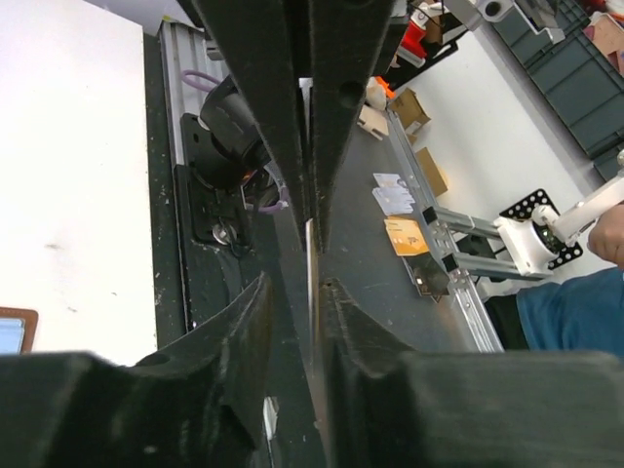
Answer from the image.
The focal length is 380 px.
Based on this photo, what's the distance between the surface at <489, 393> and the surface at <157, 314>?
379mm
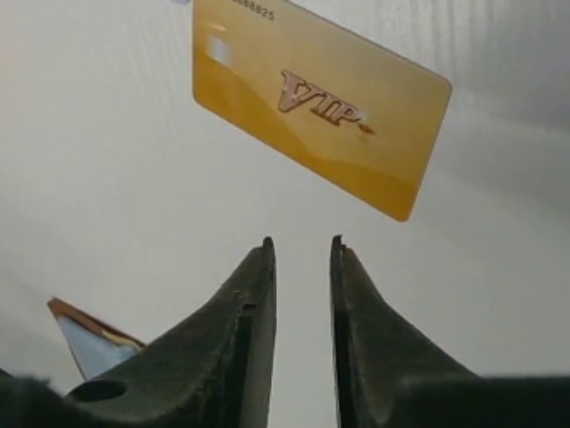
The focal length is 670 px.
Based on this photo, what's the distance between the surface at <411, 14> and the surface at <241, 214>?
117mm
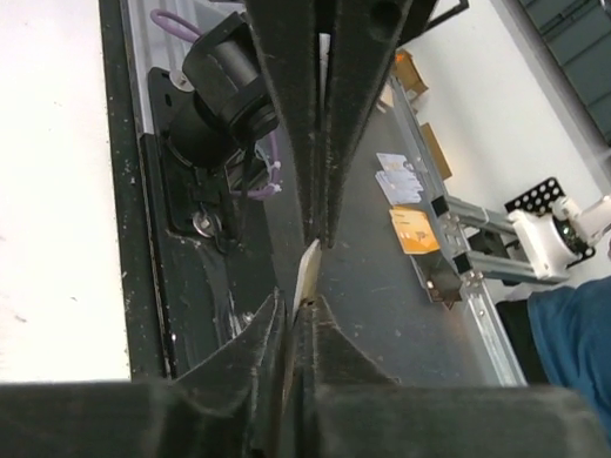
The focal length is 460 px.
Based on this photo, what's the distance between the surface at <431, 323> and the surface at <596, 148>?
1791mm
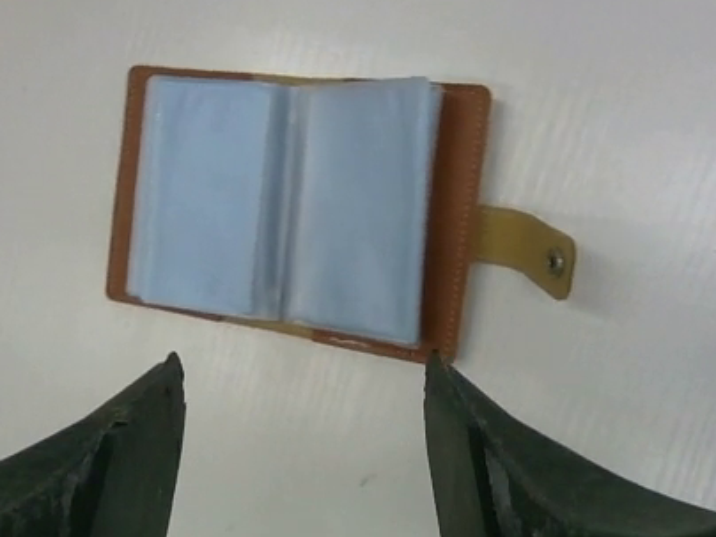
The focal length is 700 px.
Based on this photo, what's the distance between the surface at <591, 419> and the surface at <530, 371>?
27mm
